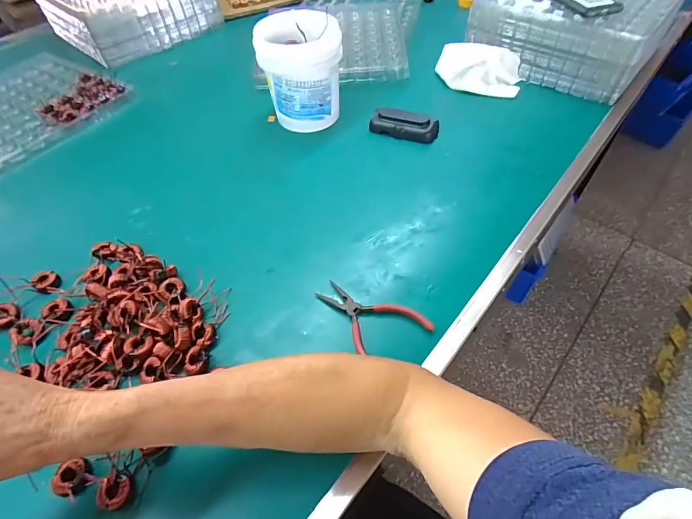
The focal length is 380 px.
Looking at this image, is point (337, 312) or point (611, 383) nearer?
point (337, 312)

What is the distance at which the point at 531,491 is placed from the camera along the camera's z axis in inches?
7.07

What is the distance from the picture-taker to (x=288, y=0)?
93.2cm

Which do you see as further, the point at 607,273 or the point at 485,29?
the point at 607,273

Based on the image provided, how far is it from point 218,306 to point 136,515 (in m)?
0.191

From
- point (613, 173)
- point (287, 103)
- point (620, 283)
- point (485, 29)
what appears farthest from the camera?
point (613, 173)

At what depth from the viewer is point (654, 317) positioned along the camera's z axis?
1128 mm

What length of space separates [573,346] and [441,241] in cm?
89.2

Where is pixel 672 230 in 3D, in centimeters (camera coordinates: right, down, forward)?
(118.8, -10.4, 133.0)

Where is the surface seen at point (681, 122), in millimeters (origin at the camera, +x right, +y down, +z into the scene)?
(1407, -572, 1530)

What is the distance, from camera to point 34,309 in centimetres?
43.1

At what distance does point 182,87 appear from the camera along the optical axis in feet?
2.321

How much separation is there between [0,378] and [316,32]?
0.584 meters

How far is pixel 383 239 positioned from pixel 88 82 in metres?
0.637

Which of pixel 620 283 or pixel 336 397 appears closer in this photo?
pixel 336 397

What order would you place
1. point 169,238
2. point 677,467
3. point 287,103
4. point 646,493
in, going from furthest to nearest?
1. point 677,467
2. point 287,103
3. point 169,238
4. point 646,493

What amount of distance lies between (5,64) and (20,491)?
0.892m

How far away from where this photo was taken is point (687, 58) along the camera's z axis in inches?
54.97

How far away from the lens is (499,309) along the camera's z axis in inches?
46.92

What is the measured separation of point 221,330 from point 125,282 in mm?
123

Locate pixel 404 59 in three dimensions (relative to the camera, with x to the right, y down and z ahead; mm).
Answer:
(110, -373, 696)

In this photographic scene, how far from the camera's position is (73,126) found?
645mm

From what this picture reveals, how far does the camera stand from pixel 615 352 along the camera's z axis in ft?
3.547
